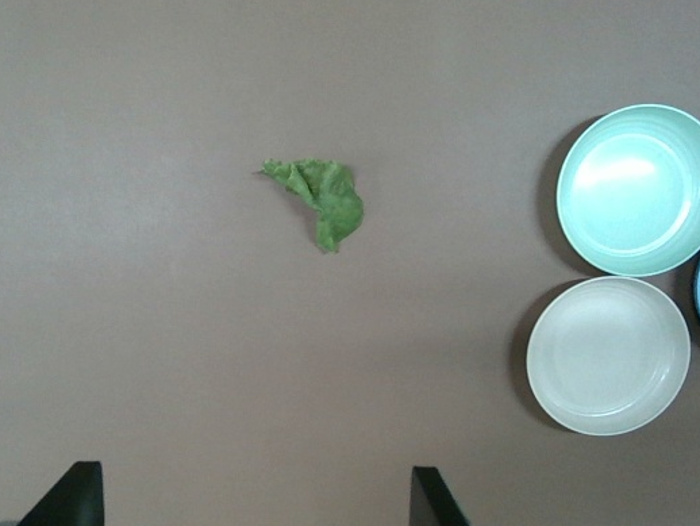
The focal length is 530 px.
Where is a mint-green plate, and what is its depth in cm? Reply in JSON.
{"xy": [639, 176], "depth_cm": 62.1}
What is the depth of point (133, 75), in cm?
61.6
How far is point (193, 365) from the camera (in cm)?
65.9
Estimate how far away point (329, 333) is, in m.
0.653
